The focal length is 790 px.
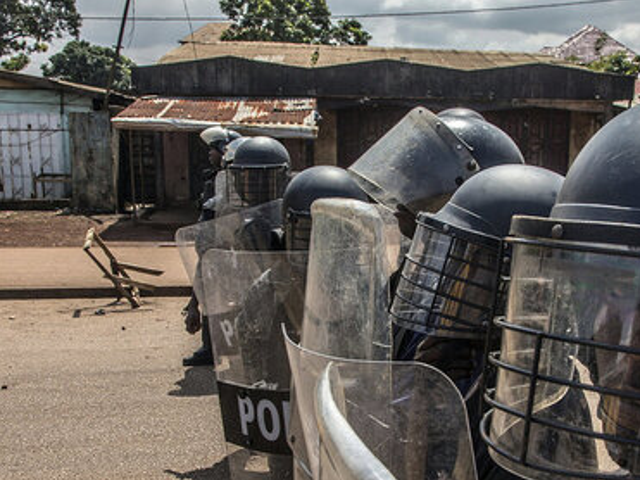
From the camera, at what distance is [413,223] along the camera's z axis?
388cm

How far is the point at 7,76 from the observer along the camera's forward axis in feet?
64.0

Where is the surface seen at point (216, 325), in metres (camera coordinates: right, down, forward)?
(-0.33, 0.28, 2.67)

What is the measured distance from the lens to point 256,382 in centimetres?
259

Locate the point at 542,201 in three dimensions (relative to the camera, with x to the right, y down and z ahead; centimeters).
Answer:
(66, -12, 227)

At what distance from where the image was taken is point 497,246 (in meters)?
2.21

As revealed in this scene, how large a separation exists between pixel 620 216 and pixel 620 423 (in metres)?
0.31

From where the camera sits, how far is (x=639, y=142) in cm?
122

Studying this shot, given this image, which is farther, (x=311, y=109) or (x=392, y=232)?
(x=311, y=109)

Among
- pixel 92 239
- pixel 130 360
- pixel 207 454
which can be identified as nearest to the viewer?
pixel 207 454

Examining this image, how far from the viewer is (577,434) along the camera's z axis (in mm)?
1080

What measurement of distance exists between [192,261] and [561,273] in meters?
2.98

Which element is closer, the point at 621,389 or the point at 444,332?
the point at 621,389

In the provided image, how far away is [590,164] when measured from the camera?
1.26m

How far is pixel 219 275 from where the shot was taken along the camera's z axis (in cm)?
271

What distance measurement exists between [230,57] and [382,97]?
10.7ft

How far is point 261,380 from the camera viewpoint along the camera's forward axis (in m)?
2.58

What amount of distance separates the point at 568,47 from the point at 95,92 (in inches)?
1162

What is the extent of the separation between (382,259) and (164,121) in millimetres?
13662

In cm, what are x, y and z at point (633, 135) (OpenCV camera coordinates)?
(52, -17, 124)

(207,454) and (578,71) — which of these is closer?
(207,454)

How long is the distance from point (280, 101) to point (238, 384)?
14401 mm

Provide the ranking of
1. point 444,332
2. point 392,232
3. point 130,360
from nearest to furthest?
point 444,332
point 392,232
point 130,360
